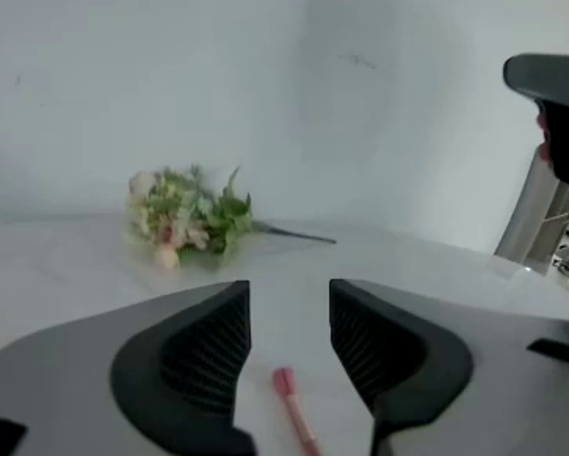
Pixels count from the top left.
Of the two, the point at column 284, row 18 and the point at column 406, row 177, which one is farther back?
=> The point at column 406, row 177, I'd say.
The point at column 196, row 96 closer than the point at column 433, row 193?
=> Yes.
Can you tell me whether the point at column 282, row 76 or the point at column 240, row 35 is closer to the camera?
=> The closer one is the point at column 240, row 35.
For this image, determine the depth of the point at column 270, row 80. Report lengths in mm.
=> 313 mm.
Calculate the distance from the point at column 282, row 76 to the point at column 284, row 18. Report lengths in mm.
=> Looks like 92 mm.
